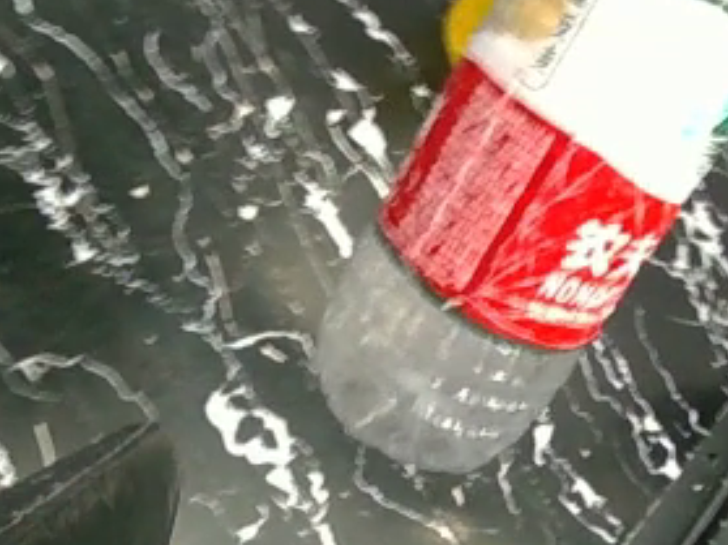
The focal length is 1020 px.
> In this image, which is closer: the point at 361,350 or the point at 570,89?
The point at 570,89.
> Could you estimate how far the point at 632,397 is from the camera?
560 mm.
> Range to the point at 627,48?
193 mm.
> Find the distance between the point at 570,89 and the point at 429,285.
53 mm.
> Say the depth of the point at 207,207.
458 mm.
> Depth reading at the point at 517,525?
498 mm.
